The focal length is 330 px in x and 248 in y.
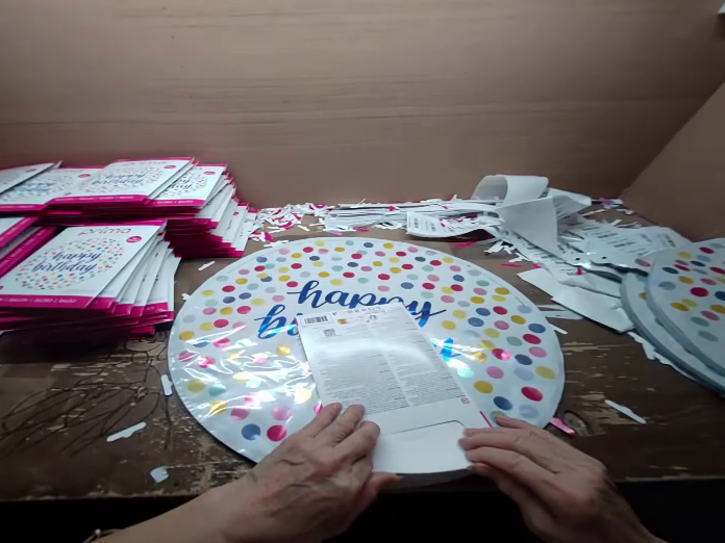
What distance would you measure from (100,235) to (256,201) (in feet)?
1.015

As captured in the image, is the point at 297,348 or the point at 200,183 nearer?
the point at 297,348

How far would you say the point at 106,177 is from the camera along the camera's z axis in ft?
1.472

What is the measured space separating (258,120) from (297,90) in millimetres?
81

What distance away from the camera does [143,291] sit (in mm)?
343

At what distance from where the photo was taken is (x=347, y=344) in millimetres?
345

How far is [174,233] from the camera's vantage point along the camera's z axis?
1.459ft

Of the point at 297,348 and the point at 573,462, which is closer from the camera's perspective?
the point at 573,462

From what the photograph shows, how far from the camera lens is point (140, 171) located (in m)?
0.463

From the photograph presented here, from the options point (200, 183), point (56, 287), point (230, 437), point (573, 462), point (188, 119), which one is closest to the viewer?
point (573, 462)

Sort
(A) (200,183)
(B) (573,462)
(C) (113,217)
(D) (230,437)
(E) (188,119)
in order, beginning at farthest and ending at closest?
(E) (188,119)
(A) (200,183)
(C) (113,217)
(D) (230,437)
(B) (573,462)

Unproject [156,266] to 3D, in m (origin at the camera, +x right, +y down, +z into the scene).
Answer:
(-0.264, -0.008, 0.389)

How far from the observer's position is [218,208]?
498 millimetres

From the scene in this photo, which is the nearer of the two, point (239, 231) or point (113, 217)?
point (113, 217)

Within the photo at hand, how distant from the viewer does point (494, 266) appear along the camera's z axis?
1.711 ft

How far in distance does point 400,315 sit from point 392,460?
19.8cm

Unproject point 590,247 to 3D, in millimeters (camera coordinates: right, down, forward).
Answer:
(353, -45, 579)

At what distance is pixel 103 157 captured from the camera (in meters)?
0.553

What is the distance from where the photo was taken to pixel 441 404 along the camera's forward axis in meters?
0.302

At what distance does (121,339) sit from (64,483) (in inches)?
7.06

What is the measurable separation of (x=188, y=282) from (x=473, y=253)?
1.434ft

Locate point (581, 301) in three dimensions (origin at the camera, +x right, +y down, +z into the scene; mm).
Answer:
(277, 53, 461)

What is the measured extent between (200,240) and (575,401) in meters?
0.516
